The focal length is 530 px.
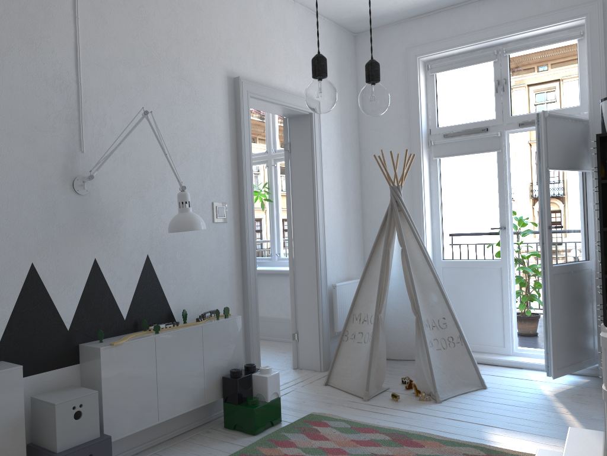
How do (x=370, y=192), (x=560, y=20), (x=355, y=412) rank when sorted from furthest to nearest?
(x=370, y=192), (x=560, y=20), (x=355, y=412)

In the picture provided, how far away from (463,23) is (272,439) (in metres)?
3.48

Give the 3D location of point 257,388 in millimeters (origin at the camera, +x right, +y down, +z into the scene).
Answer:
(-269, 912, 3073)

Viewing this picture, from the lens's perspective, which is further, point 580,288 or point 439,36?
point 439,36

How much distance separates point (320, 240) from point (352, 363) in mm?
1004

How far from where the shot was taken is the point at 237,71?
3539 mm

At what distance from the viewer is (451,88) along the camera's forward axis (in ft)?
14.7

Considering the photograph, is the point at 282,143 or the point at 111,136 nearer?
the point at 111,136

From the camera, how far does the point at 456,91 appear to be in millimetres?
4454

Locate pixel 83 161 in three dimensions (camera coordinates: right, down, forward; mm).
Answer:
(-1090, -352, 2603)

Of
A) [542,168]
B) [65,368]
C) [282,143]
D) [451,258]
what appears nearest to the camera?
[65,368]

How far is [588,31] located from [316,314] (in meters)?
2.87

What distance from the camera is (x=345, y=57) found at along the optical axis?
186 inches

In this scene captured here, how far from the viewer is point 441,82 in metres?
4.53

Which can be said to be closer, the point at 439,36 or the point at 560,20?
the point at 560,20

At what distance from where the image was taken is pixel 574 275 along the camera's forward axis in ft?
12.2

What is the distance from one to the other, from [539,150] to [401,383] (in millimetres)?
1883

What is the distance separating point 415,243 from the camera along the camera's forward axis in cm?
384

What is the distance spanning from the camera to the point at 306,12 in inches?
166

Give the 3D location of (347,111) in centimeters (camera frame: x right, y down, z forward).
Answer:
(39, -108, 470)

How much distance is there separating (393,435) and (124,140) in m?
2.10

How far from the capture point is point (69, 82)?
2555 millimetres

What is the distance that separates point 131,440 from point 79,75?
187 centimetres
